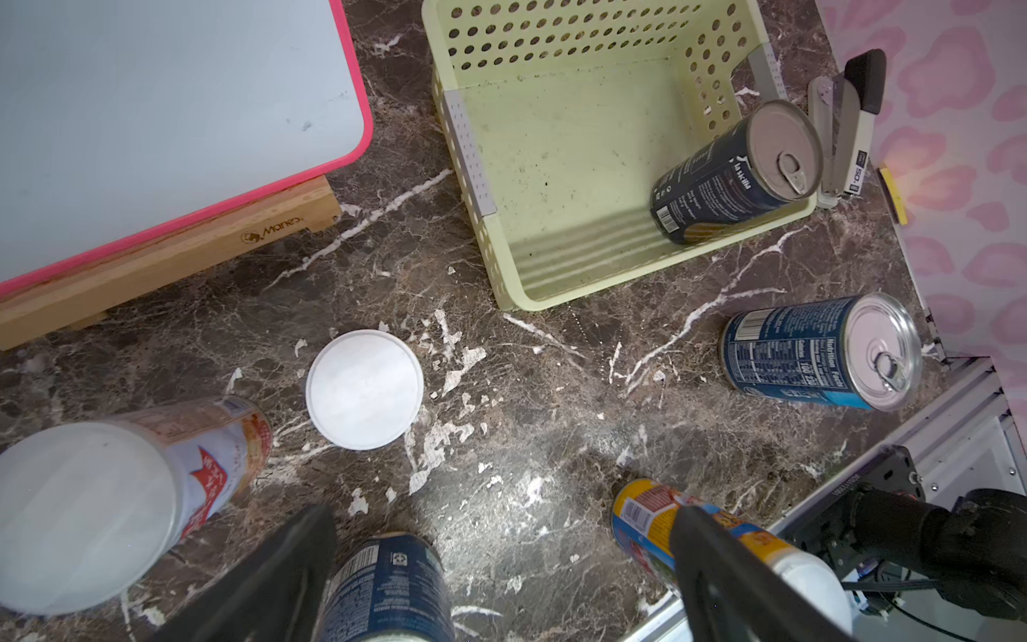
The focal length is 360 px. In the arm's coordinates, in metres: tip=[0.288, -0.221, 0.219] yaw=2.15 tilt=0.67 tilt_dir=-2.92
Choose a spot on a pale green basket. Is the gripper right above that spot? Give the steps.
Pale green basket: at (583, 92)
Spot straight below the gripper: (433, 427)
Offset right in the picture ≈ 0.135 m
Offset up in the picture ≈ 0.298 m
Picture right, in the arm's axes = (cos(yaw), sin(yaw)) = (cos(2.15), sin(2.15)) = (-0.547, 0.837)
Picture up, in the arm's axes = (-sin(yaw), cos(yaw)) = (-0.837, -0.547)
Move = offset right × picture right + offset up × picture up = 0.135 × (-0.547, 0.837) + 0.298 × (-0.837, -0.547) = (-0.323, -0.050) m
New position = tip + move = (0.288, -0.221) + (-0.323, -0.050) = (-0.035, -0.271) m
Length of the move = √((-0.323)² + (-0.050)²) = 0.327 m
Lined up (within 0.02 m)? 0.327 ≥ 0.02, so no
